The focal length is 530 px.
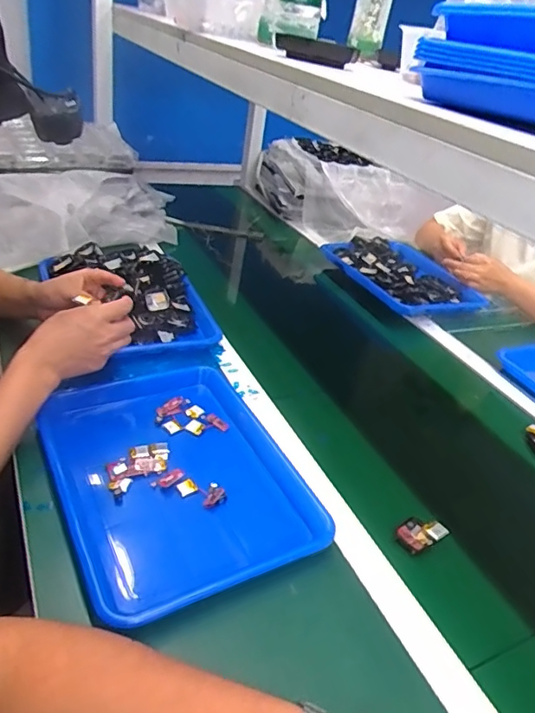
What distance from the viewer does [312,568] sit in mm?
532

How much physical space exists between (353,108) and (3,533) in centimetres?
73.8

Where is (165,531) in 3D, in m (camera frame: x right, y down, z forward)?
(-0.106, 0.184, 0.557)

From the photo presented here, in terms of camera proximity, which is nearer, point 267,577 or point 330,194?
point 267,577

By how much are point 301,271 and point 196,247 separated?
0.350 metres

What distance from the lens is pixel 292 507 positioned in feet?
1.883

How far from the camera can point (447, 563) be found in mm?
569

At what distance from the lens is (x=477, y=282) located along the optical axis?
112.4 centimetres

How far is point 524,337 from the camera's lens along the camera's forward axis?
1086 millimetres

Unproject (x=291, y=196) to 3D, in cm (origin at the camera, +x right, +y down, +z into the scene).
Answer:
(6.0, -40.4, 134.5)

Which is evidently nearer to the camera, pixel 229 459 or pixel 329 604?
pixel 329 604

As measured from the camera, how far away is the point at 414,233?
4.786 ft

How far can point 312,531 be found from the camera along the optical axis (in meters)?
0.544

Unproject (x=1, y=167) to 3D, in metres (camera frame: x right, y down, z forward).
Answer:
(-0.480, -0.341, 0.959)

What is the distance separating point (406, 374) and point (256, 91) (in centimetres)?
111.7

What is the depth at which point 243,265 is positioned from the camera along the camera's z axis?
1.630 m

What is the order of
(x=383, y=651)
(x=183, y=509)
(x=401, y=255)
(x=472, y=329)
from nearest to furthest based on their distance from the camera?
1. (x=383, y=651)
2. (x=183, y=509)
3. (x=472, y=329)
4. (x=401, y=255)

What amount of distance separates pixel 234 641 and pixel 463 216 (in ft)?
3.984

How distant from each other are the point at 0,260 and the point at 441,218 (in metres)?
1.051

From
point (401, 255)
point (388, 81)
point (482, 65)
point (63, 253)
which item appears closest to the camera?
point (482, 65)

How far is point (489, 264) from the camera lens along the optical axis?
1.105 meters

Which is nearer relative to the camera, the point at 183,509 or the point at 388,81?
the point at 183,509

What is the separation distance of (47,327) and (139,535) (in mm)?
258
